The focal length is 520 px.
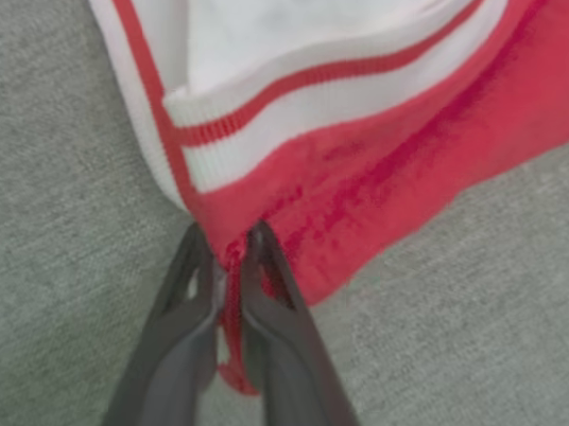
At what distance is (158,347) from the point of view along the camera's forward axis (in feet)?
0.23

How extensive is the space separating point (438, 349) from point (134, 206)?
0.266 feet

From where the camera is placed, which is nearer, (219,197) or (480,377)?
(219,197)

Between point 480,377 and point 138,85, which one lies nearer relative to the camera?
point 138,85

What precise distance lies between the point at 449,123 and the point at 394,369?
59 mm

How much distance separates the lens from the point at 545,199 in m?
0.14

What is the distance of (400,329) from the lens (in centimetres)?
12.9

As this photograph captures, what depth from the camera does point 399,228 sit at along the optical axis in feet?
0.40

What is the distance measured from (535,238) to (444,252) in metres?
0.03

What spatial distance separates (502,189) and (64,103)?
0.338 ft

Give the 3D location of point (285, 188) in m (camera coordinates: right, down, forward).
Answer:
(0.000, -0.005, 0.106)

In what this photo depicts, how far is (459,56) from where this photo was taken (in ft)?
0.37

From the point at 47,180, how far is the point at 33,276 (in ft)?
0.07

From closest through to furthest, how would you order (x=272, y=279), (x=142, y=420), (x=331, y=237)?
(x=142, y=420)
(x=272, y=279)
(x=331, y=237)

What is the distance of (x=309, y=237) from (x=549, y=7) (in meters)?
0.08

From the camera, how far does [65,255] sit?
10.5cm

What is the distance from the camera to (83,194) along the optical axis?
0.343 ft

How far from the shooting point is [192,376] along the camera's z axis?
70 mm

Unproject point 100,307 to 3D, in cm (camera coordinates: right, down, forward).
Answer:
(-4.0, 2.1, 10.8)

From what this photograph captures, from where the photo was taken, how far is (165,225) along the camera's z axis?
0.11 metres

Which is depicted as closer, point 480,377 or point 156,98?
point 156,98

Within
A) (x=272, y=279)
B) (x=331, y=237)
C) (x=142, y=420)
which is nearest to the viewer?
(x=142, y=420)

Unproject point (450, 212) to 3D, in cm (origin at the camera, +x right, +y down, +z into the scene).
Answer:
(3.9, 0.0, 12.8)
